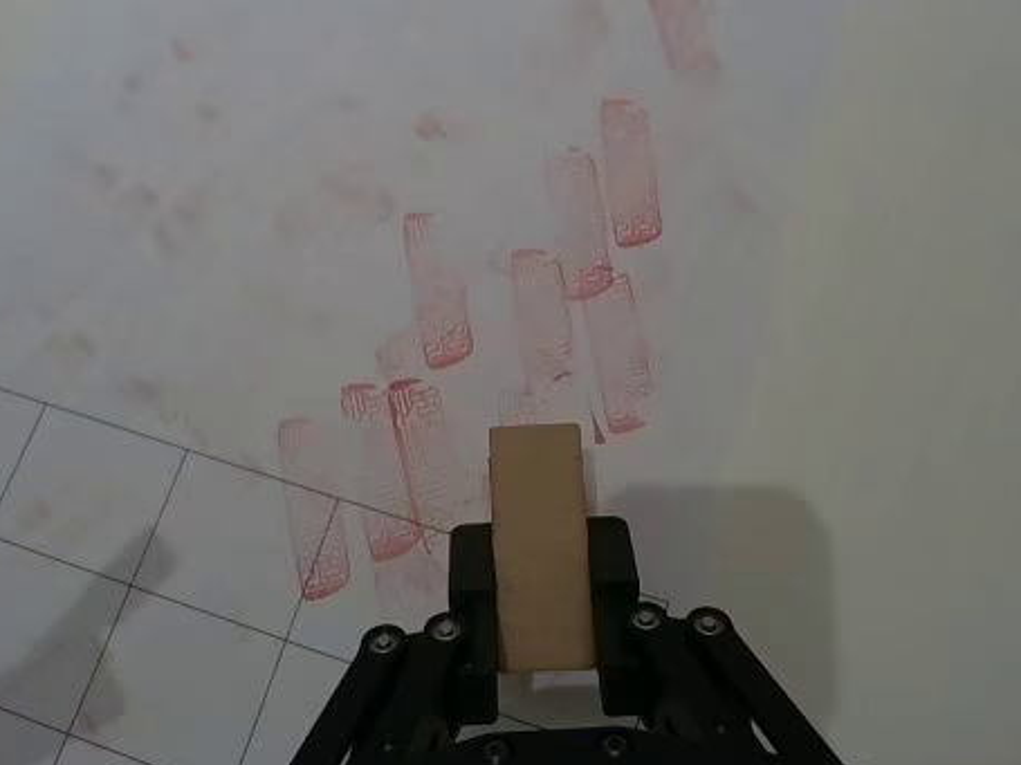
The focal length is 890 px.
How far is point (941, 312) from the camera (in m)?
0.21
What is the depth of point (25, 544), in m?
0.21
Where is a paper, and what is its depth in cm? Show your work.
Pixel: (400, 151)
Opposite edges: (34, 90), (772, 253)
Apparent size = sqrt((772 - 34)^2 + (253 - 90)^2) = 756 px
True size ≈ 20.7 cm
Distance from the camera = focal length * true size / apparent size = 890 * 20.7 / 756 = 24.4 cm
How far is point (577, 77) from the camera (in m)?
0.24
